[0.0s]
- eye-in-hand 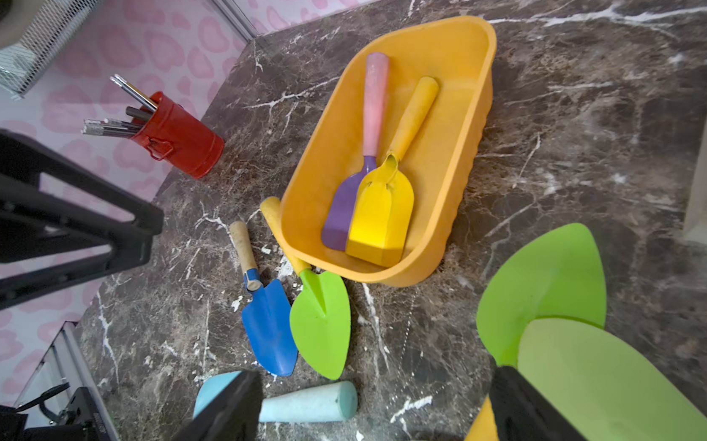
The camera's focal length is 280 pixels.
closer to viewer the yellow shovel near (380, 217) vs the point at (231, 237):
The yellow shovel near (380, 217).
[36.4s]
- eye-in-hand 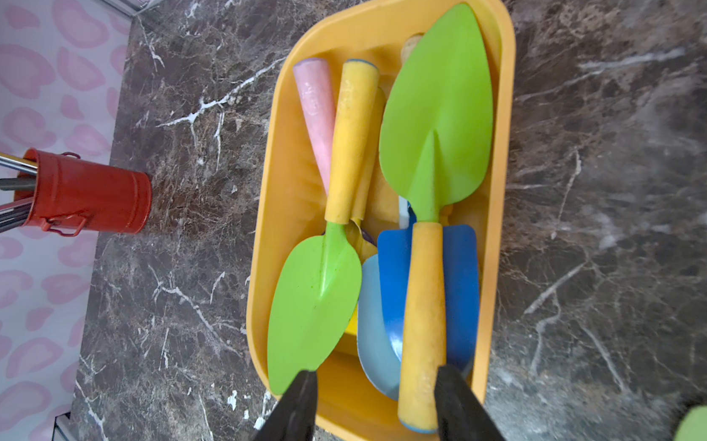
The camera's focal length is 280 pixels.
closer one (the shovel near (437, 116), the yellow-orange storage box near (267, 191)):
The shovel.
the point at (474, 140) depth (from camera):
6.3 inches.
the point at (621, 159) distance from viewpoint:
6.1 inches.
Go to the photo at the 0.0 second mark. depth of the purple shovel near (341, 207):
12.4 inches.
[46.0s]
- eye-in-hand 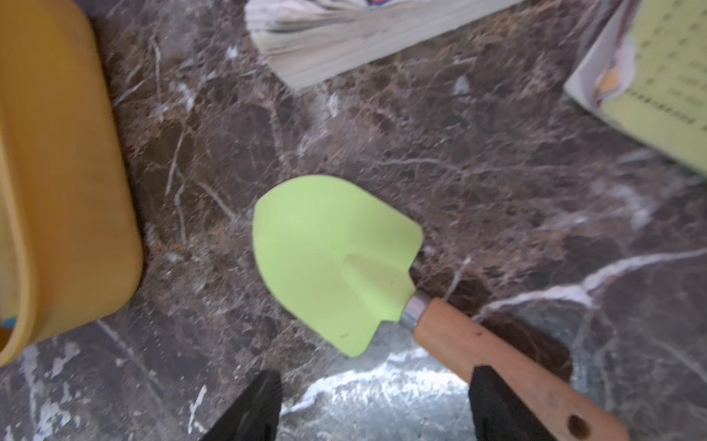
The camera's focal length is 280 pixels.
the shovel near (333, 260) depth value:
6.1 inches.
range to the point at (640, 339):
4.4 inches.
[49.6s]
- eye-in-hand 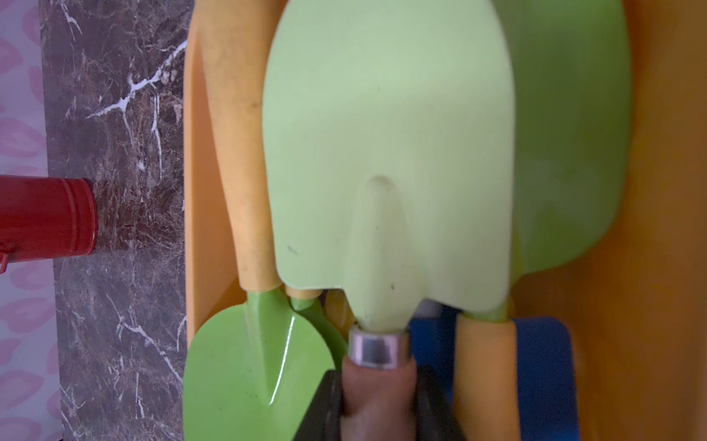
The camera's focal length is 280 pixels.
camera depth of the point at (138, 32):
11.3 inches.
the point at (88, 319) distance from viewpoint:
15.6 inches.
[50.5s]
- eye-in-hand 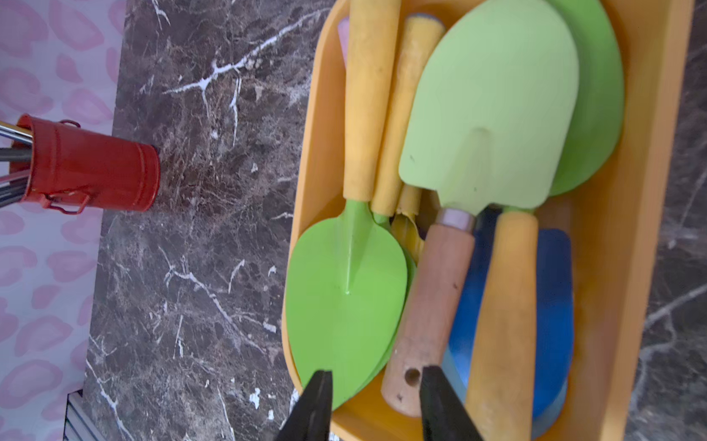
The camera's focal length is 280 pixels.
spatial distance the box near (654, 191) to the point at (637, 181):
0.3 inches.
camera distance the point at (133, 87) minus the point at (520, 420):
14.3 inches.
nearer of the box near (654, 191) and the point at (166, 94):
The box near (654, 191).
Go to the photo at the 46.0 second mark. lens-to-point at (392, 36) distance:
5.3 inches.
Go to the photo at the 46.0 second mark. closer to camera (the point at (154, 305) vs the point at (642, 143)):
The point at (642, 143).
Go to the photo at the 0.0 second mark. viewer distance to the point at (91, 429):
15.6 inches.
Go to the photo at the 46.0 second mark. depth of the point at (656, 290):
4.3 inches.
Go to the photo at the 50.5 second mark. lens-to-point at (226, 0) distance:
13.7 inches.
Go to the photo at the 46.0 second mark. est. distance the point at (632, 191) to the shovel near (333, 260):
5.5 inches.
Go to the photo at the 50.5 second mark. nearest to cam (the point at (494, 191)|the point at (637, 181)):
The point at (637, 181).
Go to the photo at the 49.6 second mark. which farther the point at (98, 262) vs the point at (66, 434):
The point at (66, 434).
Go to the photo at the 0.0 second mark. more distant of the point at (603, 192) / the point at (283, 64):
The point at (283, 64).
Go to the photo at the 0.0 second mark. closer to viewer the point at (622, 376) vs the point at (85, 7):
The point at (622, 376).
